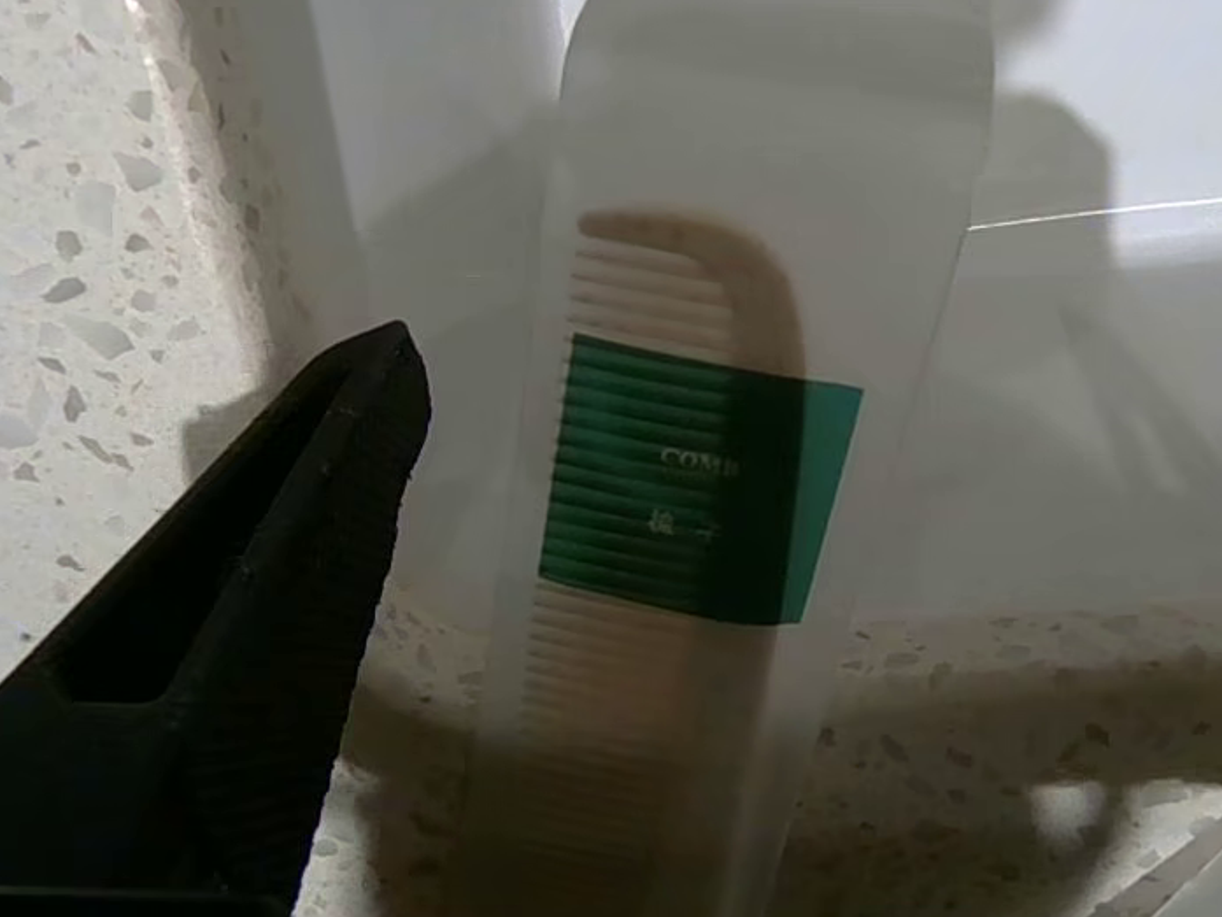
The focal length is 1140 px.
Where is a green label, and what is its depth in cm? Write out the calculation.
Position in the image: (703, 446)
Opposite edges: (557, 460), (829, 512)
Apparent span = √((829 − 557)² + (512 − 460)²) = 277 px
Real span ≈ 2.8 cm
Depth = focal length × real span / apparent span = 1140 × 2.8 / 277 = 11.5 cm
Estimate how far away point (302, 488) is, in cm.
9.5
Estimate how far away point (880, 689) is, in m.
0.133
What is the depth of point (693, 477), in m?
0.115
